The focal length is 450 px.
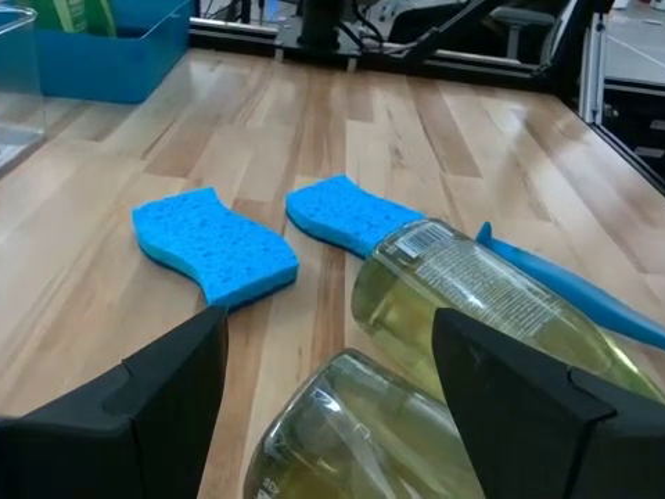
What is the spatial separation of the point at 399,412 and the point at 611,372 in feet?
0.324

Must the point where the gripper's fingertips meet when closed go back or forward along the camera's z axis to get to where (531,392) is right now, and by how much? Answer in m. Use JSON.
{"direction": "back", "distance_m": 0.037}

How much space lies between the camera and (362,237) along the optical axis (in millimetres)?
314

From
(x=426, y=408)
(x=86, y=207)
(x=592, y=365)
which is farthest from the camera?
(x=86, y=207)

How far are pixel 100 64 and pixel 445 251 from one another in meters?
0.417

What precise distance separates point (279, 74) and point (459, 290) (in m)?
0.506

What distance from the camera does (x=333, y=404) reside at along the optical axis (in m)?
0.153

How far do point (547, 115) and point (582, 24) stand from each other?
0.145m

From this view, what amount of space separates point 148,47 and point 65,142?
14.7 centimetres

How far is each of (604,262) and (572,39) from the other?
0.452 m

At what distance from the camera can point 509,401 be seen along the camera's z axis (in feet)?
0.258

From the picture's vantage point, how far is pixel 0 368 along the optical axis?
0.208 meters

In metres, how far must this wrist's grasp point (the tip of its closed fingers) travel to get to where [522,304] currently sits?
0.127

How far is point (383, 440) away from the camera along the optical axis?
0.147 meters

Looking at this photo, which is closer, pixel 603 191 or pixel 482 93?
pixel 603 191

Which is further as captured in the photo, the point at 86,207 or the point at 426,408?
the point at 86,207

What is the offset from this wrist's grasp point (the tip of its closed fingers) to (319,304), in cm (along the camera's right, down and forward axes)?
(-1.0, 1.4, 17.0)

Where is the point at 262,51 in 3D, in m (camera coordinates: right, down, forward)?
(-0.107, -0.300, 0.676)

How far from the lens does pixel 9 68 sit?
317 millimetres

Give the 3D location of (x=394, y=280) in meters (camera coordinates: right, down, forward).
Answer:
(0.030, 0.015, 0.223)

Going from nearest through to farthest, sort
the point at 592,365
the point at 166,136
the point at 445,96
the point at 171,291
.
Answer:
the point at 592,365
the point at 171,291
the point at 166,136
the point at 445,96

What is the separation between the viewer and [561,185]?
18.49 inches

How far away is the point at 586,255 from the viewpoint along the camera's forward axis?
1.222 feet

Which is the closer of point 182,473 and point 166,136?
point 182,473

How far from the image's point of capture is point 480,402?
0.088 meters

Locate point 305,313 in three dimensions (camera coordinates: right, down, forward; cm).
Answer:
(-1.7, 3.9, 27.2)

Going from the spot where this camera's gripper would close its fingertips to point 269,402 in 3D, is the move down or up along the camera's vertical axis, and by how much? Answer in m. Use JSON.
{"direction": "down", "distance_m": 0.056}
